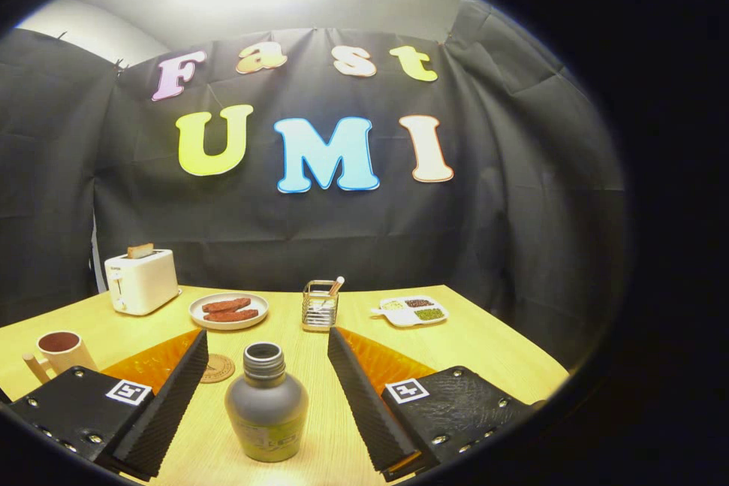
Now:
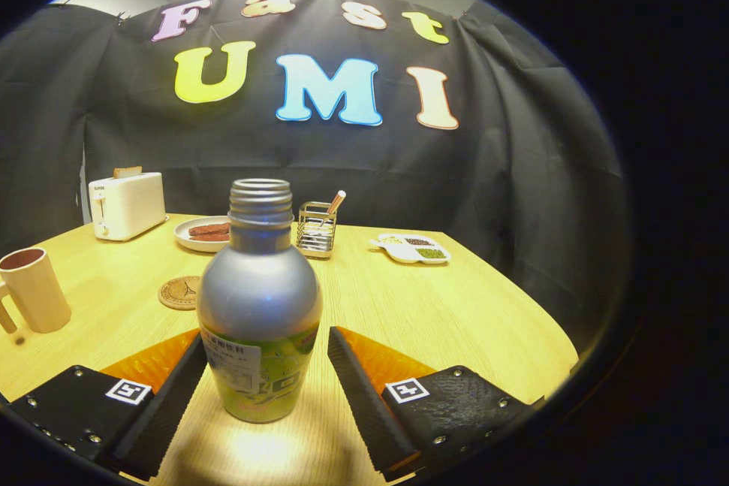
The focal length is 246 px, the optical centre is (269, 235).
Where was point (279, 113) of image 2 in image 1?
[280, 186]
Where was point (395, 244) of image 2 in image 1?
[395, 309]
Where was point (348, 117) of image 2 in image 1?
[346, 184]
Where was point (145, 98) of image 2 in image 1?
[151, 167]
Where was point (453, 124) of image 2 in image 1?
[448, 174]
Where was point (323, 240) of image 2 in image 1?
[327, 314]
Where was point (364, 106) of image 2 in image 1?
[361, 170]
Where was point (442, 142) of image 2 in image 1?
[439, 194]
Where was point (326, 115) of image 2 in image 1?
[325, 184]
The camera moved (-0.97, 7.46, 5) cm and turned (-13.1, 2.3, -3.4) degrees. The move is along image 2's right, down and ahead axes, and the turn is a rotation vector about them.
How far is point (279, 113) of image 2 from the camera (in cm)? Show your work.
Same point in image 1: (280, 186)
Lens distortion: too large to triangulate
Depth ~ 68.5 cm
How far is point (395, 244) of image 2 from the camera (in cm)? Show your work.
Same point in image 1: (395, 309)
Lens distortion: too large to triangulate
Depth ~ 49.4 cm
